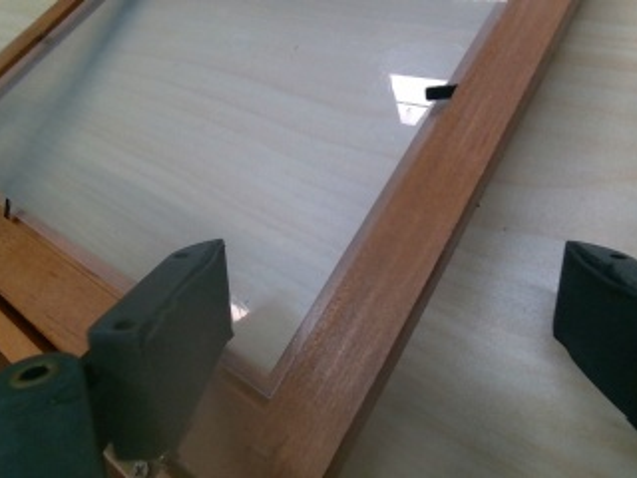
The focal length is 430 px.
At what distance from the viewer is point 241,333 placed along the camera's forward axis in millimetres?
152

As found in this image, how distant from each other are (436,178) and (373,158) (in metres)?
0.06

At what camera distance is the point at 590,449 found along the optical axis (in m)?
0.10

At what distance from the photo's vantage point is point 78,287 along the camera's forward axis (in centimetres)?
11.9

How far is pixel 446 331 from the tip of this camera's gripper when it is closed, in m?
0.03

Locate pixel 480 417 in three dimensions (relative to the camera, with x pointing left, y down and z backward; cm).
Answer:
(-4.3, 4.7, -11.1)

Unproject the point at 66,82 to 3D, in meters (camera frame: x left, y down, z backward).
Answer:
(0.147, -0.092, -0.265)

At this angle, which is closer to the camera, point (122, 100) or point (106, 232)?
point (106, 232)

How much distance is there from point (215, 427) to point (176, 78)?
18.3cm

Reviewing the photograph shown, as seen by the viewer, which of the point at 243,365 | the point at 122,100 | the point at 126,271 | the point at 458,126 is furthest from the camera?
the point at 122,100

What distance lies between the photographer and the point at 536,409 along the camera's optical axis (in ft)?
0.35

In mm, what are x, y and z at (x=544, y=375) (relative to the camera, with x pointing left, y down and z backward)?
(-59, 35, -107)

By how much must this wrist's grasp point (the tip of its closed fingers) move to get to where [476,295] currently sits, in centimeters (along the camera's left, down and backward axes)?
(-2.8, 1.0, -1.0)

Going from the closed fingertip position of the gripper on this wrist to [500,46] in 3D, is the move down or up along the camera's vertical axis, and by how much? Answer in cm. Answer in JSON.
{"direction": "up", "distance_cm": 5.7}

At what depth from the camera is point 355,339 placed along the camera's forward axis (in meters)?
0.09

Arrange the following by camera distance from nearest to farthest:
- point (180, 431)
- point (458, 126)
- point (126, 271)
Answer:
1. point (180, 431)
2. point (458, 126)
3. point (126, 271)

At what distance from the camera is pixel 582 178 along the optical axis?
11.8 centimetres

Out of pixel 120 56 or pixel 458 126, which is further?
pixel 120 56

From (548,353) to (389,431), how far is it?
0.05 meters

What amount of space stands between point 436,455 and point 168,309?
0.272 feet

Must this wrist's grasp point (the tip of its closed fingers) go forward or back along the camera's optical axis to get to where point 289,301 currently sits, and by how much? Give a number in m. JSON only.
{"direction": "forward", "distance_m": 0.037}

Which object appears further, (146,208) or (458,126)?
(146,208)

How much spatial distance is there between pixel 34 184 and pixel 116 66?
7.7 cm

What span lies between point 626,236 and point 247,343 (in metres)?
0.12

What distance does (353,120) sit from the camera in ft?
0.53

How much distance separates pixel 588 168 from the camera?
0.12m

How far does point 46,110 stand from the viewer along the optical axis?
26.4 centimetres
